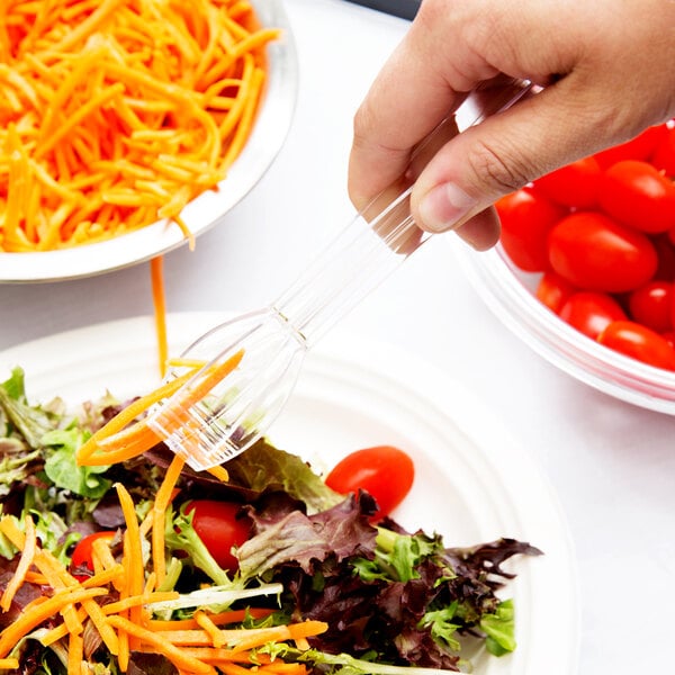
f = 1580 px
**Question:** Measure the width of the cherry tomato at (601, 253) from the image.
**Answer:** 1 in

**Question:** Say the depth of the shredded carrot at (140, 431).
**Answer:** 17 in

